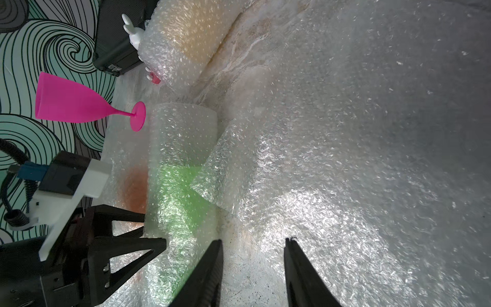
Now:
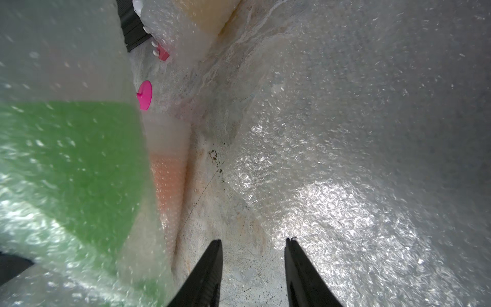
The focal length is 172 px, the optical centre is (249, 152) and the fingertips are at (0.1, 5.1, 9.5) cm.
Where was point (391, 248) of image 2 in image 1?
[352, 241]
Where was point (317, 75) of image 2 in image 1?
[291, 101]
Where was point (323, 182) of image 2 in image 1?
[297, 190]
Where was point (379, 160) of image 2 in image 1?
[339, 170]
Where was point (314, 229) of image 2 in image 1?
[293, 231]
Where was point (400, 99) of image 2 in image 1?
[351, 121]
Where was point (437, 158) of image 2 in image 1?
[380, 167]
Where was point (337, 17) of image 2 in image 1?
[304, 55]
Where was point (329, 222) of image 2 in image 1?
[304, 224]
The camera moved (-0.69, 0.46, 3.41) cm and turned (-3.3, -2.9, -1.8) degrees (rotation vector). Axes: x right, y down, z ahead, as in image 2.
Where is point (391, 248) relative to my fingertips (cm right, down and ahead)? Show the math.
In image 1: (352, 241)
Lens distortion: small
Without the rotation = (352, 241) rotated by (3.3, 2.9, 1.8) degrees = (358, 235)
Shift in x = 358 - 391 = -33 px
Pixels from centre = 358 - 249 = 109 px
Depth = (focal length * move right - pixels from centre * move ahead) / shift = (172 * (-0.69) - 109 * 3.41) / (-33) = (-118.68 - 371.69) / (-33) = -490.37 / (-33) = 14.9 cm
Right of the camera: about 12.3 cm
Down from the camera: about 7.8 cm
Offset = (right, down, depth) - fingertips = (12.3, 7.8, 14.9) - (0.1, 5.1, 9.5) = (12.2, 2.7, 5.4) cm
If I closed now, would that point be between the fingertips? no
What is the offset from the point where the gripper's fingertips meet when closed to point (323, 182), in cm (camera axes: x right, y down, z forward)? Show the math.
In image 1: (297, 190)
Lens distortion: small
Without the rotation = (297, 190) rotated by (3.3, 2.9, 1.8) degrees = (305, 182)
Shift in x = 305 - 323 = -18 px
Pixels from centre = 305 - 249 = 56 px
Depth = (focal length * move right - pixels from centre * move ahead) / shift = (172 * (-0.69) - 56 * 3.41) / (-18) = (-118.68 - 190.96) / (-18) = -309.64 / (-18) = 17.2 cm
Right of the camera: about 7.4 cm
Down from the camera: about 2.8 cm
Offset = (right, down, depth) - fingertips = (7.4, 2.8, 17.2) - (0.1, 5.1, 9.5) = (7.3, -2.3, 7.7) cm
If I closed now, would that point be between the fingertips? no
